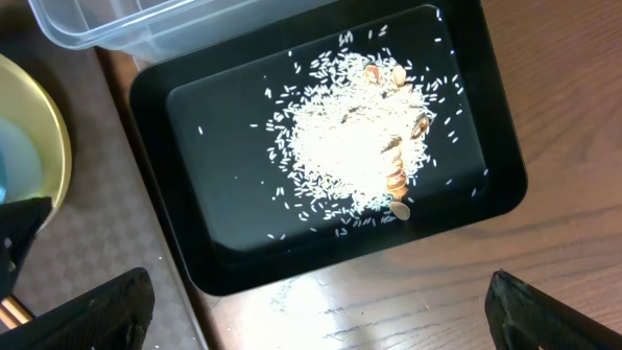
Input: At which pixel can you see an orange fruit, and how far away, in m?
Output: I can't spot any orange fruit.
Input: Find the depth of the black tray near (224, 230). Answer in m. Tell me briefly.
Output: Relative to the camera, the black tray near (224, 230) sits at a depth of 0.305 m.
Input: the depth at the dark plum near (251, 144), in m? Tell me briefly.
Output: No dark plum in view, so I can't say.
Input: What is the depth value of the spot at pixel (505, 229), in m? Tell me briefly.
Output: From the viewpoint of this photo, the spot at pixel (505, 229) is 0.295 m away.
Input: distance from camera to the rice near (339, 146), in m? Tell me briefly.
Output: Relative to the camera, the rice near (339, 146) sits at a depth of 0.292 m.
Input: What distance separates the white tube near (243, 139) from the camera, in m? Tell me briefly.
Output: No white tube in view, so I can't say.
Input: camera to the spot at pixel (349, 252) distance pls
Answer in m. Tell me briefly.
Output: In camera coordinates, the spot at pixel (349, 252) has a depth of 0.280 m.
